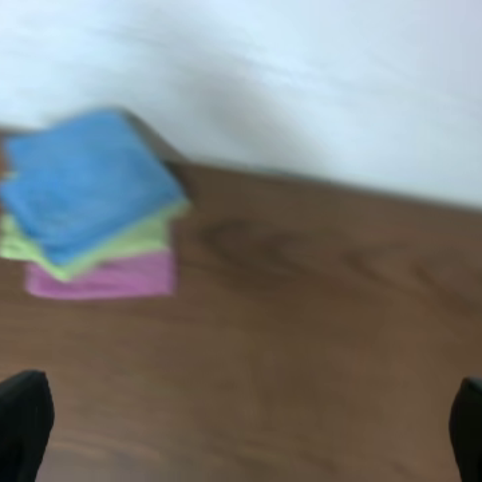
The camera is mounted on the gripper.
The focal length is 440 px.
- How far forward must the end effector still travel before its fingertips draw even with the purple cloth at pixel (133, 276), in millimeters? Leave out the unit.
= 353
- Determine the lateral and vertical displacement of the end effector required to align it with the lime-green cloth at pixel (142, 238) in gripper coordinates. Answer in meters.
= left 0.12, then down 0.14
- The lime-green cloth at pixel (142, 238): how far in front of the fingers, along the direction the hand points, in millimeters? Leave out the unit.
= 367
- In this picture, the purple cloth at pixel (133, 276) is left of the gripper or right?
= left
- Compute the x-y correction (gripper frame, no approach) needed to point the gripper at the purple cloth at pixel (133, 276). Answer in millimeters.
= left 131, then down 179
